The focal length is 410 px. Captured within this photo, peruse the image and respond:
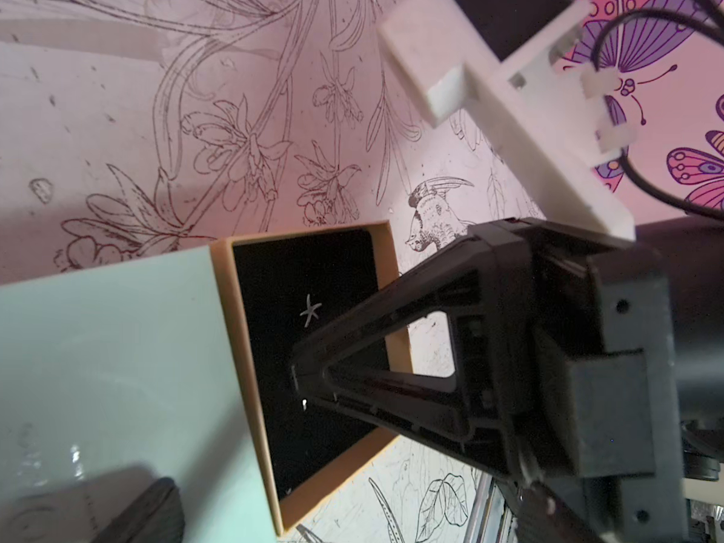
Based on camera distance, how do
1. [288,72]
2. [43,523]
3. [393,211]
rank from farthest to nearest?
[393,211] → [288,72] → [43,523]

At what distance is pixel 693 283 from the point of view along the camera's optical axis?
11.1cm

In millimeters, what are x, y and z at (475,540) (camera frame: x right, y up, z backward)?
(77, -173, -281)

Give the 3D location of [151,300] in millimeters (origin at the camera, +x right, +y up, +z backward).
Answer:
(-52, -7, -98)

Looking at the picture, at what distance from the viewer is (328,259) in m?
0.17

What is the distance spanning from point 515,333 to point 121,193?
0.13 m

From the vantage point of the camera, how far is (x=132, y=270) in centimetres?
9.5

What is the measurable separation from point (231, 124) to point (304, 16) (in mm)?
81

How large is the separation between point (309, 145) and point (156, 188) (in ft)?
0.27

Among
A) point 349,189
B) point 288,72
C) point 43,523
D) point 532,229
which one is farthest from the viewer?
point 349,189

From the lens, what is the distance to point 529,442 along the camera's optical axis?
0.11m

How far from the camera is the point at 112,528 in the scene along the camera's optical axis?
0.08 m

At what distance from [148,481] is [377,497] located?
0.470 ft

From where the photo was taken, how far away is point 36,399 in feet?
0.26

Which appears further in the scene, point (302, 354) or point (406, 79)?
point (302, 354)

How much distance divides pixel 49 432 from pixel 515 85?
0.453ft

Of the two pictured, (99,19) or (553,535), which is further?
(99,19)

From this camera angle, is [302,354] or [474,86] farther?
[302,354]

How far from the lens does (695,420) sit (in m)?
0.12

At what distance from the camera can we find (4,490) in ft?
0.24

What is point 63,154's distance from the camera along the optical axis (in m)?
0.12

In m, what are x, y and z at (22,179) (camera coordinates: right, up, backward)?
(-0.093, 0.024, -0.109)

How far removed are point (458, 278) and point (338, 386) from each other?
0.190 ft
